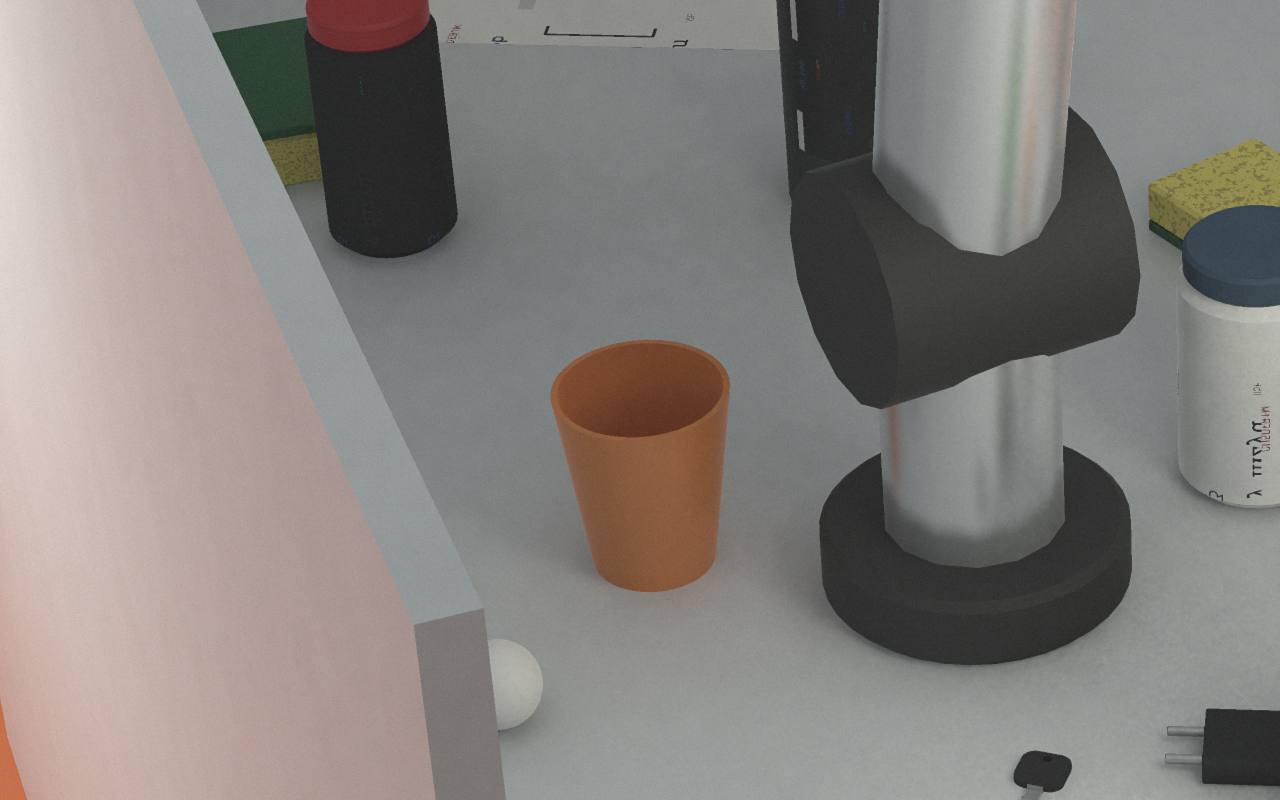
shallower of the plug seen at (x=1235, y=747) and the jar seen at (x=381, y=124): the plug
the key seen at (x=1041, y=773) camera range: 6.6 feet
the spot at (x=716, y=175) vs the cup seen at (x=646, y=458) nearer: the cup seen at (x=646, y=458)
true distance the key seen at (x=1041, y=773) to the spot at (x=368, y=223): 1.8 feet
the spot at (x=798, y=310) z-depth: 7.7 feet
